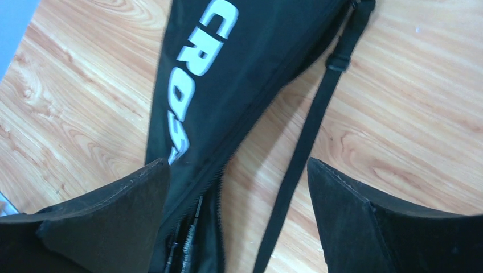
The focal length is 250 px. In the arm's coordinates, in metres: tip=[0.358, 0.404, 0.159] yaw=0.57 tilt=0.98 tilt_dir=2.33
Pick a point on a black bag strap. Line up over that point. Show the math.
Black bag strap: at (338, 62)
Going straight down, the gripper lands at: (269, 159)
Error right in the image ~ 0.079 m
Error up in the image ~ 0.107 m
Image right, in the arm's axes = (cos(yaw), sin(yaw)) = (cos(0.57), sin(0.57)) = (0.842, 0.540)
Image up, in the arm's axes = (-sin(yaw), cos(yaw)) = (-0.540, 0.842)
Move = error right * image right + error up * image up = 0.079 * (0.842, 0.540) + 0.107 * (-0.540, 0.842) = (0.009, 0.133) m
Target = tip + move = (0.358, 0.404) + (0.009, 0.133) = (0.367, 0.537) m
Distance to move = sqrt(0.009**2 + 0.133**2) = 0.133 m
Lined up before the move (within 0.02 m)? 0.133 >= 0.02, so no
